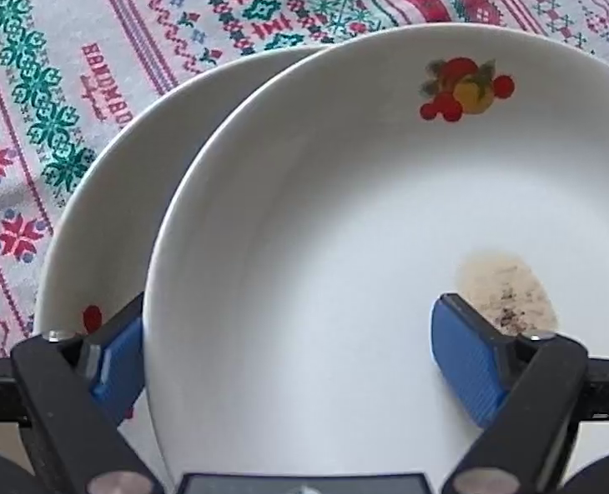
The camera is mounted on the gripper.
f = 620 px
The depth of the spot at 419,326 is 16.8 centimeters.
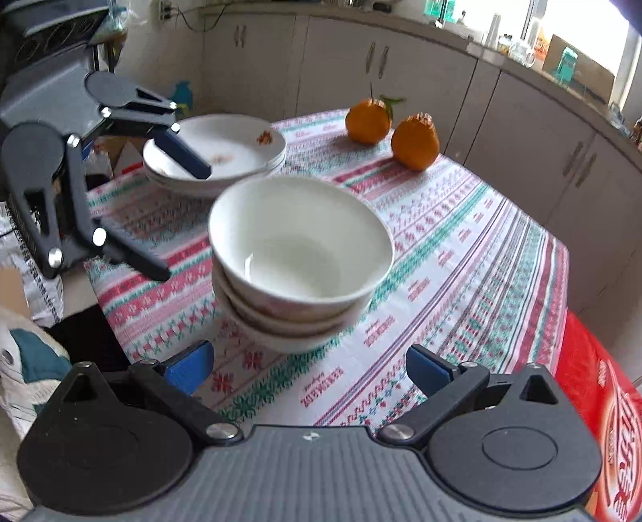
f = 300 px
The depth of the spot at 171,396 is 7.1 centimeters.
